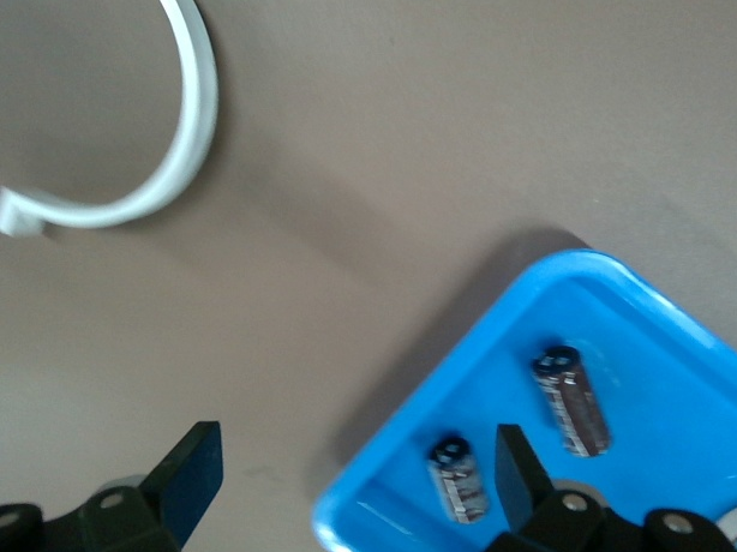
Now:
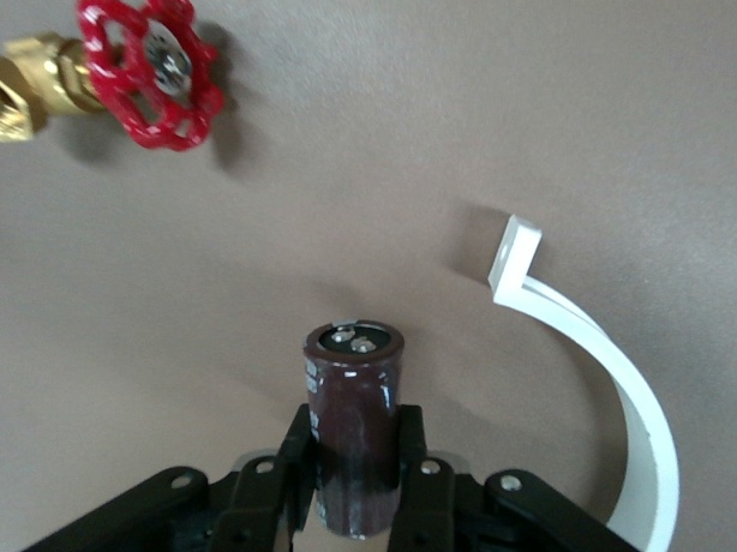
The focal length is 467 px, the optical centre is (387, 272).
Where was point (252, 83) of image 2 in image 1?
out of view
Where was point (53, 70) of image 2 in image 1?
out of view
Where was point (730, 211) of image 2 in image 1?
out of view
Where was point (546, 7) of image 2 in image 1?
out of view
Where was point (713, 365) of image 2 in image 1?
[253, 8]
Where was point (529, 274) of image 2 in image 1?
out of view
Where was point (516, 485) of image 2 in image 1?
on the gripper
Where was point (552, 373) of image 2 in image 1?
[149, 9]
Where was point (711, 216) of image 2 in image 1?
out of view
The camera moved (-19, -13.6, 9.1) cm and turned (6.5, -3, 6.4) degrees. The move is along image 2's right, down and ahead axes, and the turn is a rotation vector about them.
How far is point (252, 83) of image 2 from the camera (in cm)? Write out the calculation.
Same point in image 1: out of view, so can't triangulate
Depth ≈ 16.6 cm
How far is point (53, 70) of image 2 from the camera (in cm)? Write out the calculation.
Same point in image 1: out of view, so can't triangulate
Depth ≈ 14.1 cm
